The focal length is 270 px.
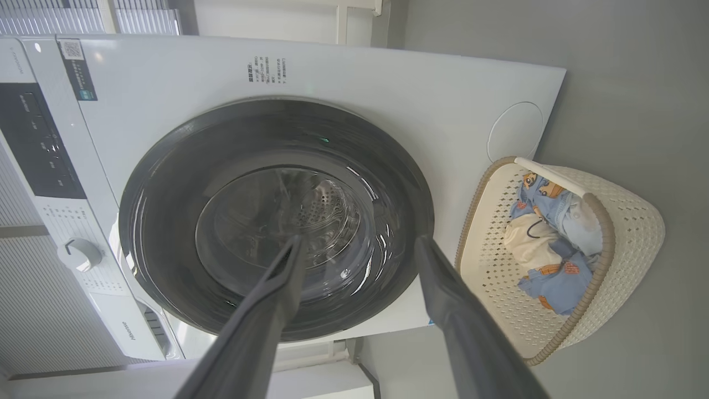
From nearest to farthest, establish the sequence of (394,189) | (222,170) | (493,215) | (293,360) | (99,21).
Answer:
(222,170) < (394,189) < (493,215) < (99,21) < (293,360)

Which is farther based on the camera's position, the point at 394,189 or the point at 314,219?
the point at 314,219

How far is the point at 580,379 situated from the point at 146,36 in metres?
0.798

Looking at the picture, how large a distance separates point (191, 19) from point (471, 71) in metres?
1.173

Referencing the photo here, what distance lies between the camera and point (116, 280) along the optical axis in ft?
1.481

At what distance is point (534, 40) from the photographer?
49.6 centimetres

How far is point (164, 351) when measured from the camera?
563 mm

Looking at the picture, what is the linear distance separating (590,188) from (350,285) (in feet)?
1.344

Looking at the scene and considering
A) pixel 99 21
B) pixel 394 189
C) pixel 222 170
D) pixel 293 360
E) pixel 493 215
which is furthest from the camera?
pixel 293 360

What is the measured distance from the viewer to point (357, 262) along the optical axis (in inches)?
21.76

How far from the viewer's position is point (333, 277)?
571 mm

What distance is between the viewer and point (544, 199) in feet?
1.287

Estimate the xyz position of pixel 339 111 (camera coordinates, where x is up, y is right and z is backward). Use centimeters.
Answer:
(13.2, -1.7, -32.8)

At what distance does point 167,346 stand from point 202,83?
0.523 meters

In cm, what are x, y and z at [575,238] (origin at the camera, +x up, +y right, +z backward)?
(-2.4, 31.0, -37.1)

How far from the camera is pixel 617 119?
14.76 inches

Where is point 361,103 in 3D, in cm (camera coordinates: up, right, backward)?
(16.3, 1.2, -37.8)

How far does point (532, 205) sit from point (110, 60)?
0.593m

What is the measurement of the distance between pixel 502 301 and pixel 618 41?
44.5 centimetres

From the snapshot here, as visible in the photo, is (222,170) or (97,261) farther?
(97,261)

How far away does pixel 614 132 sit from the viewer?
1.245 ft

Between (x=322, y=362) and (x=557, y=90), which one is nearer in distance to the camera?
(x=557, y=90)

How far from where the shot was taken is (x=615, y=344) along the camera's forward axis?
0.390 metres
